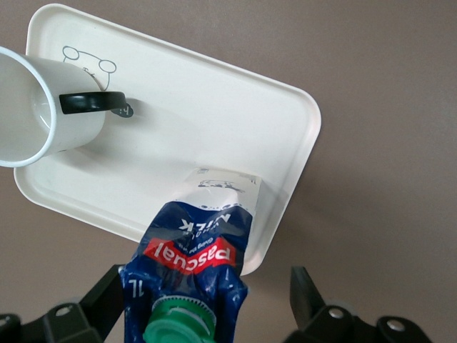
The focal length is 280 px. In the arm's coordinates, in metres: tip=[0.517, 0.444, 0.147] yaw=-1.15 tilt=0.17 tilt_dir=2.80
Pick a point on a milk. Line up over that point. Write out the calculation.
Milk: at (197, 271)
Spot straight below the gripper: (212, 273)
Offset right in the image ≈ -0.003 m
Offset up in the image ≈ 0.015 m
Image right, in the arm's axes = (cos(yaw), sin(yaw)) = (cos(-1.15), sin(-1.15)) = (0.408, -0.913)
Image up, in the arm's axes = (-sin(yaw), cos(yaw)) = (0.913, 0.408)
Move = offset right × image right + offset up × image up = -0.003 × (0.408, -0.913) + 0.015 × (0.913, 0.408) = (0.012, 0.009) m
Goal = tip + move = (0.517, 0.444) + (0.012, 0.009) = (0.529, 0.453) m
Length of the move = √(0.012² + 0.009²) = 0.015 m
Lined up to begin with (within 0.02 m)? 0.015 < 0.02, so yes
